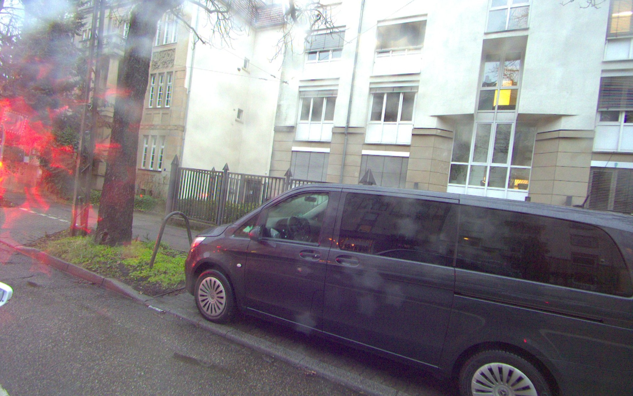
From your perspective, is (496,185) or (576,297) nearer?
(576,297)

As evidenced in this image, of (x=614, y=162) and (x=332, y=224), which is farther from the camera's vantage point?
(x=614, y=162)

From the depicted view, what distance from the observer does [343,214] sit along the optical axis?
3.35 meters

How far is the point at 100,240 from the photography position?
6.36 metres

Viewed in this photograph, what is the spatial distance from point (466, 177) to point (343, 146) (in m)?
5.61

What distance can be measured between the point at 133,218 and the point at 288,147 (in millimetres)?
10591

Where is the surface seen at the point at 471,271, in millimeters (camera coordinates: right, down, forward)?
(1303, 530, 2763)

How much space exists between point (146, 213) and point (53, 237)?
9596 mm

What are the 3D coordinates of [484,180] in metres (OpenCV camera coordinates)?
(7.23, -1.13, 14.16)

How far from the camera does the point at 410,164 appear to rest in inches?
542

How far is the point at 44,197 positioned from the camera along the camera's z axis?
15319 mm

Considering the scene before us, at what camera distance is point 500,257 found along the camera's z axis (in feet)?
8.79

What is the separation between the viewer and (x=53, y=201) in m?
14.9

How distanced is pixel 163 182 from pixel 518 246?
70.3 feet

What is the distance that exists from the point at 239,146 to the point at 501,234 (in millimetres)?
24465

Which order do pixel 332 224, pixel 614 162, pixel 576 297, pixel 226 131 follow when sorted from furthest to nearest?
1. pixel 226 131
2. pixel 614 162
3. pixel 332 224
4. pixel 576 297

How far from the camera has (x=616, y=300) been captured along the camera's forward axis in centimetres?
235

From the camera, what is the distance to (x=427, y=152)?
44.1ft

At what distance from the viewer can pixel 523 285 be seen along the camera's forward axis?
8.35 ft

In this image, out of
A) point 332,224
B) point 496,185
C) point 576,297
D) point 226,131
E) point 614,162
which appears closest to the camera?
point 576,297

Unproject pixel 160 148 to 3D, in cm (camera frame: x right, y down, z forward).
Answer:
(-1034, -366, 2141)

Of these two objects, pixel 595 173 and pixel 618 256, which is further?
pixel 595 173

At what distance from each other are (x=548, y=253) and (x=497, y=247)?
354mm
